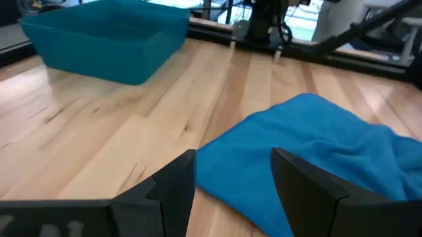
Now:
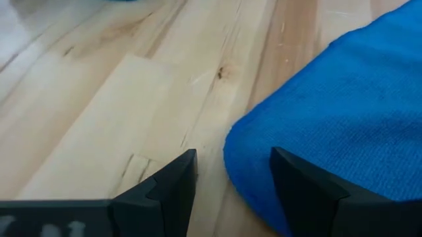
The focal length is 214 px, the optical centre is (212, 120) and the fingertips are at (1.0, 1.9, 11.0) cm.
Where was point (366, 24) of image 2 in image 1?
[266, 108]
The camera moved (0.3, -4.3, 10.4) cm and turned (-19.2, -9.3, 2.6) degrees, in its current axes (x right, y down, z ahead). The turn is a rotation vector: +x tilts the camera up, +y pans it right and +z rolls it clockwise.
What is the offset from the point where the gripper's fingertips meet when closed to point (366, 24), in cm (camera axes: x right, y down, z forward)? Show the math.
Same point in image 1: (266, 108)
Lens distortion: small
Corrected for the turn = (266, 108) rotated by (19.2, 9.3, -2.6) degrees = (309, 25)
Parallax in x = 309 − 366 = -57 px
Pixels from centre = 309 − 212 = 97 px
Depth = (focal length × move right − pixels from centre × move ahead) / parallax = (214 × 0.3 − 97 × 10.4) / (-57) = (64.2 − 1008.8) / (-57) = -944.6 / (-57) = 16.6 cm
Right of the camera ≈ 12.1 cm
Down from the camera ≈ -7.6 cm
From the fingertips = (right, down, depth) − fingertips = (12.1, -7.6, 16.6) − (1.0, 1.9, 11.0) = (11.1, -9.5, 5.6) cm
Is that point where the fingertips would close? no
